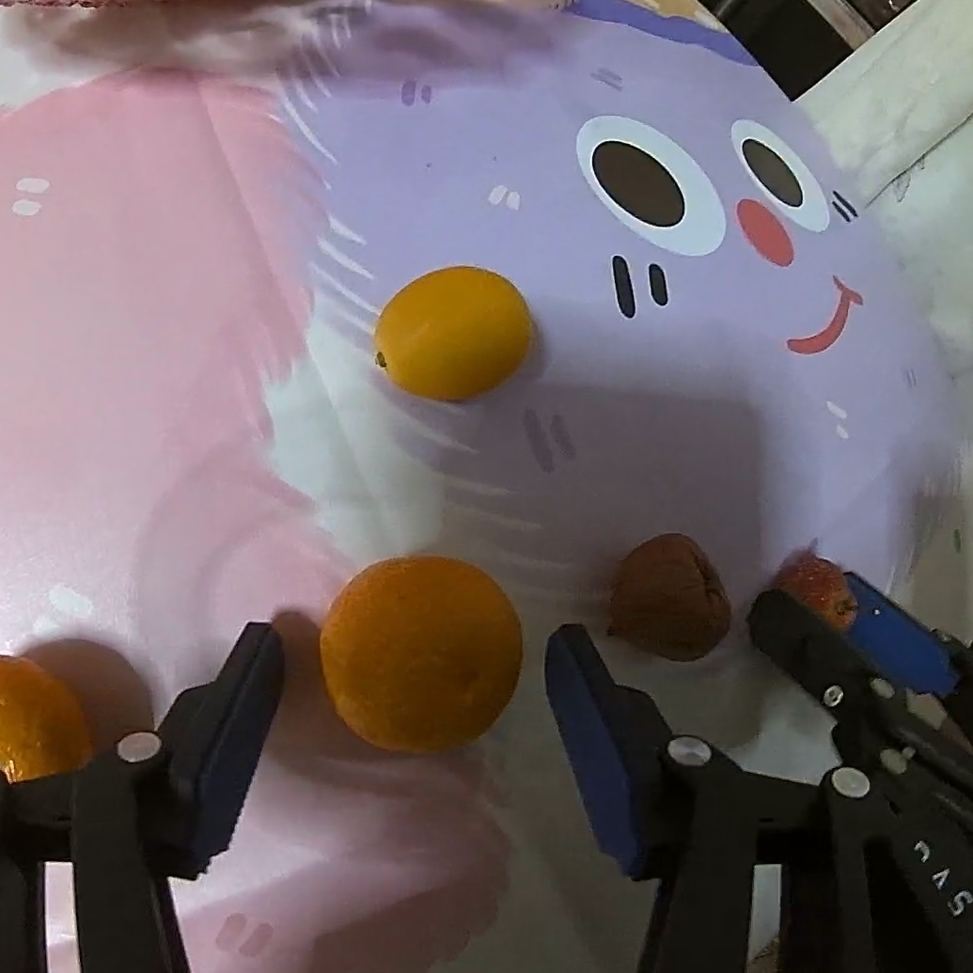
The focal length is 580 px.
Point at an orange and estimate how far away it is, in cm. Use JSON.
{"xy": [422, 650], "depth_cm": 10.2}
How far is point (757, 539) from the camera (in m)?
0.163
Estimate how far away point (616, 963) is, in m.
0.130
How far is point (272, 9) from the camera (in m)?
0.162
